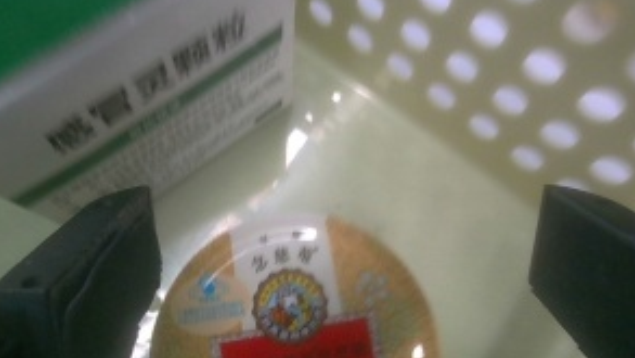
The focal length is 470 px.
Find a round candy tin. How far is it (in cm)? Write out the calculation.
Pixel: (295, 337)
Edge pixels: (154, 330), (431, 326)
Size in pixels = sqrt((431 - 154)^2 + (330 - 326)^2) = 277 px
Physical size: about 6.8 cm
Distance from the camera = focal length * physical size / size in pixels = 470 * 6.8 / 277 = 11.5 cm
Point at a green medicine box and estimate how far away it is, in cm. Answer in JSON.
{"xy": [89, 50], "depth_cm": 8.4}
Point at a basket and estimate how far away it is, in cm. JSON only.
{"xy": [599, 59], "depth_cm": 9.8}
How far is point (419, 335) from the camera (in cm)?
11.3
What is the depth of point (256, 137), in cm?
15.6
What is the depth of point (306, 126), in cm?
15.8
